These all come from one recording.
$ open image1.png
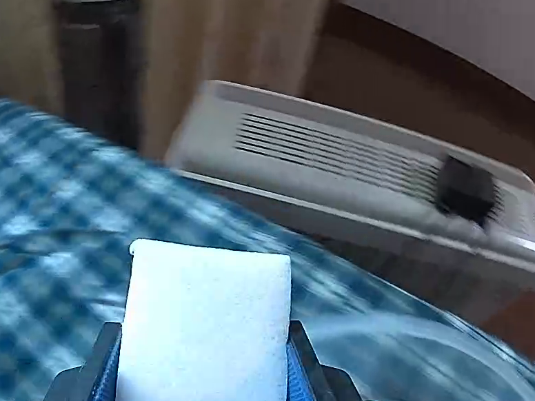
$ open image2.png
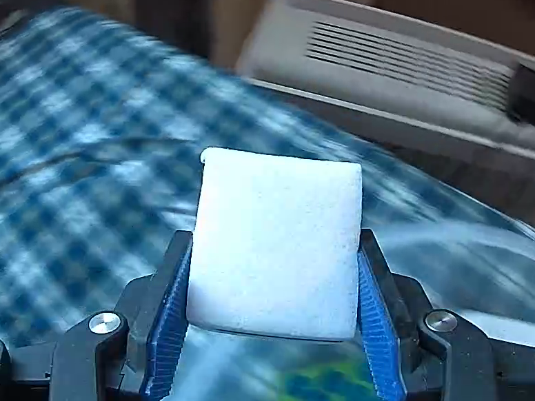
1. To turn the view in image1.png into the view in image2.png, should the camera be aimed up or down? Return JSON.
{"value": "down"}
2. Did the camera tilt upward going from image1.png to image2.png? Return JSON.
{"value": "no"}
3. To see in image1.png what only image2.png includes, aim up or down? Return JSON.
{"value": "down"}
